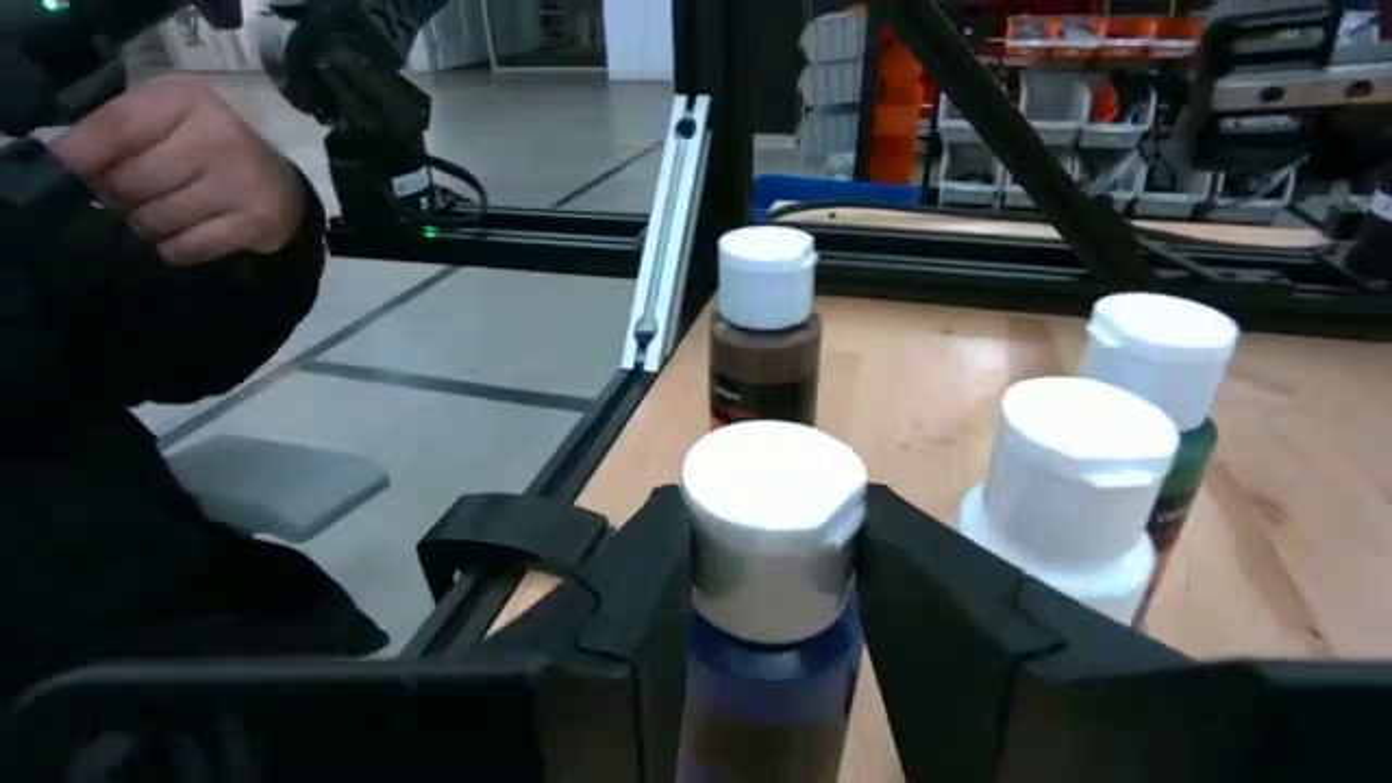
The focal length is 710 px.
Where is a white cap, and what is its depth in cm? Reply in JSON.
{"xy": [775, 479], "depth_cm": 10.0}
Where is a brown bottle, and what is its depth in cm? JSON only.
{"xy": [766, 325], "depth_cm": 19.6}
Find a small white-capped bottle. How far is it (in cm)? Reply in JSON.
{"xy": [1055, 512], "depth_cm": 11.4}
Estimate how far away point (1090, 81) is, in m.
1.675
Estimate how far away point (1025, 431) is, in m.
0.114
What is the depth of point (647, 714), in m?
0.066
